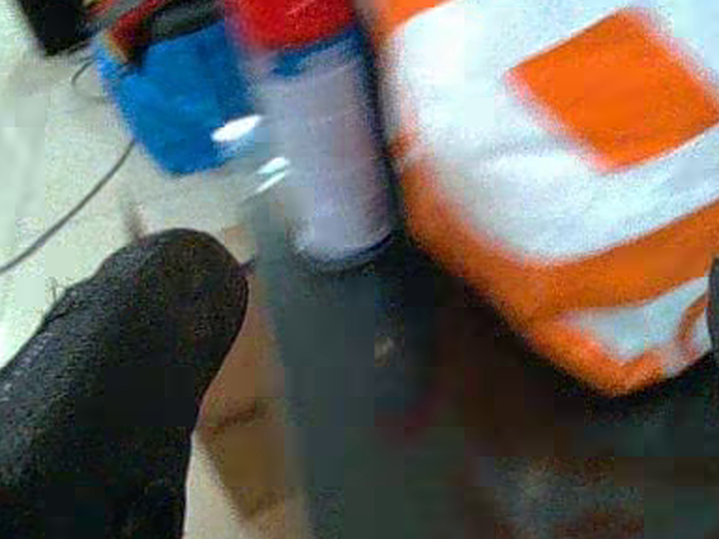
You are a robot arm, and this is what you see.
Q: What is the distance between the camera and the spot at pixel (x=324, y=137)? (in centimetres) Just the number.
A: 37.3
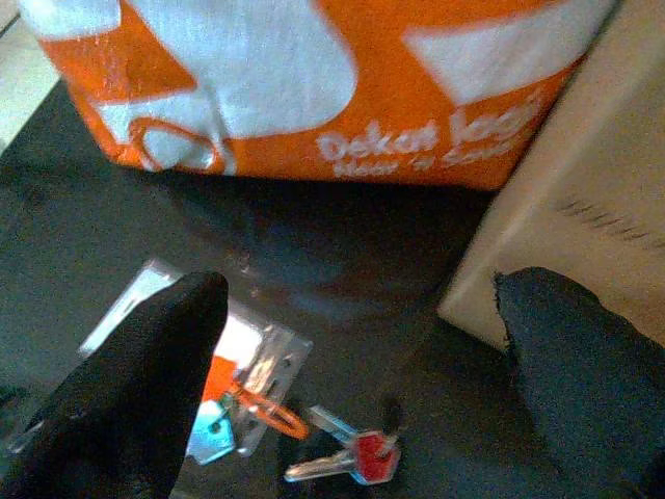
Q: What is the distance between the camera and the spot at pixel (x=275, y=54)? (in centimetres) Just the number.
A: 13.9
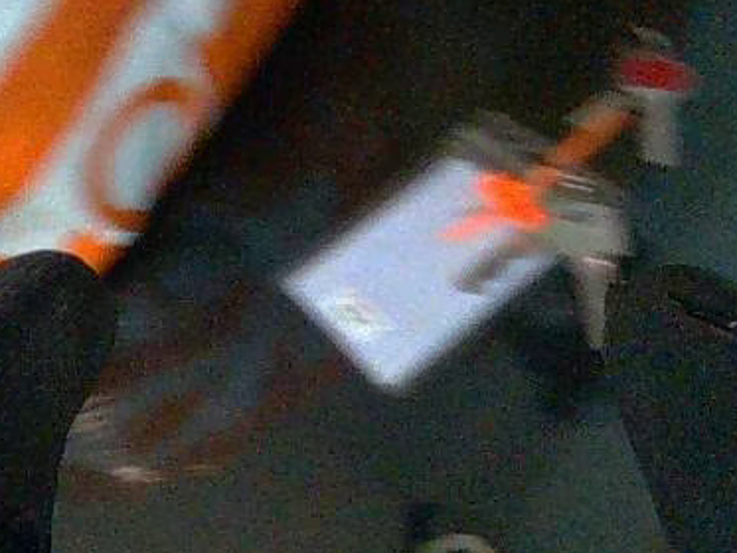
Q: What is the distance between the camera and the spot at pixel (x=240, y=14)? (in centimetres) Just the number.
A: 25.6
